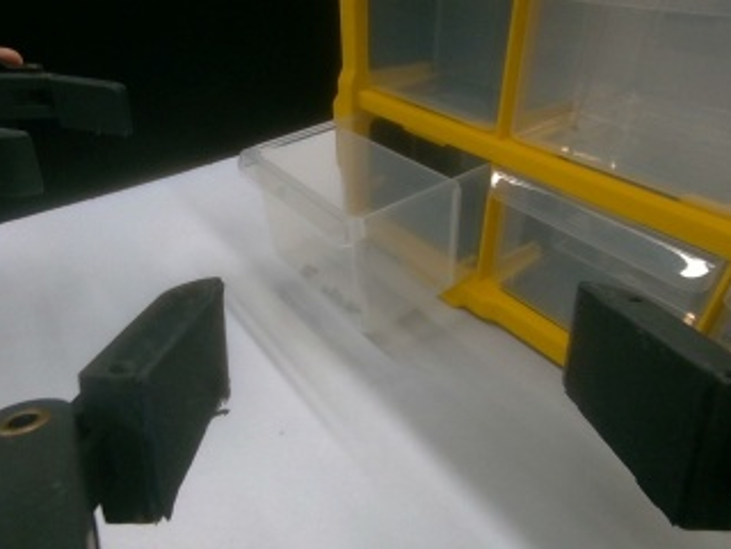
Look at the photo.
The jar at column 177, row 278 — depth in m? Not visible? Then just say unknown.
unknown
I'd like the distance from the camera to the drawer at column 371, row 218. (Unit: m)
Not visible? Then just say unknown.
0.242 meters
